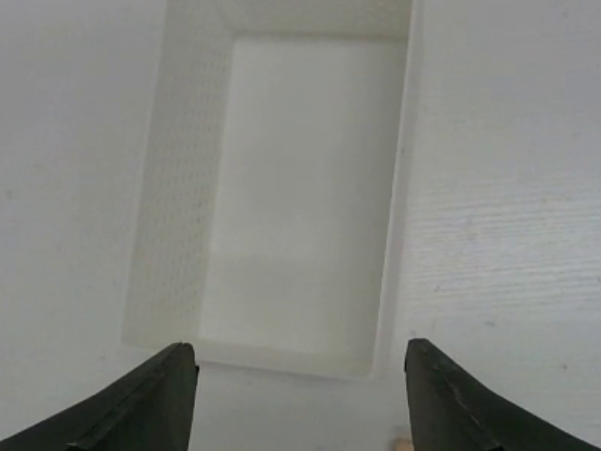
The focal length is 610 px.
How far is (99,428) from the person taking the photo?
0.293 ft

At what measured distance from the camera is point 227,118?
1.290ft

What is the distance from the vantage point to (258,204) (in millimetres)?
380

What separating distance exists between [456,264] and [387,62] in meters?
0.129

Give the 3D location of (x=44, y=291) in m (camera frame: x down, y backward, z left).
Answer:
(0.043, -0.400, 0.167)

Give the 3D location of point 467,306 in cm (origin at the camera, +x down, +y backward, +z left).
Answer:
(4.7, -34.6, -9.6)

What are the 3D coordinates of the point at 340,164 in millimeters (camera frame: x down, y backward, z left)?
(-36, -373, -24)

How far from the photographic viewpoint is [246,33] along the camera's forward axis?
39.9 cm

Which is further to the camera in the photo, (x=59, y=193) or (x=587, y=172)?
(x=59, y=193)

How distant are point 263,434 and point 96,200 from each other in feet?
0.605

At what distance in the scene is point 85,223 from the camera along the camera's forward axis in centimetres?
40.1

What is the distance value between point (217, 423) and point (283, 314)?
0.078 metres

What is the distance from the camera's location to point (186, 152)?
1.104 ft

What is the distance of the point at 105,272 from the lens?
0.393m

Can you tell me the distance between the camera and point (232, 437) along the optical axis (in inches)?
14.19

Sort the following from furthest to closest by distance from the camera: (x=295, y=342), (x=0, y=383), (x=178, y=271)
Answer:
1. (x=0, y=383)
2. (x=295, y=342)
3. (x=178, y=271)

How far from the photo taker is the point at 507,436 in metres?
0.082

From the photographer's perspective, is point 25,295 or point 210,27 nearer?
point 210,27

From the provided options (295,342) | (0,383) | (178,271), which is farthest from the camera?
(0,383)

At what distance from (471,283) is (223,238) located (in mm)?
153

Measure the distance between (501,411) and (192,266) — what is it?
28.2cm

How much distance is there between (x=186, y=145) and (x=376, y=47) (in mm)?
133

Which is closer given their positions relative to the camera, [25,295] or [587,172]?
[587,172]
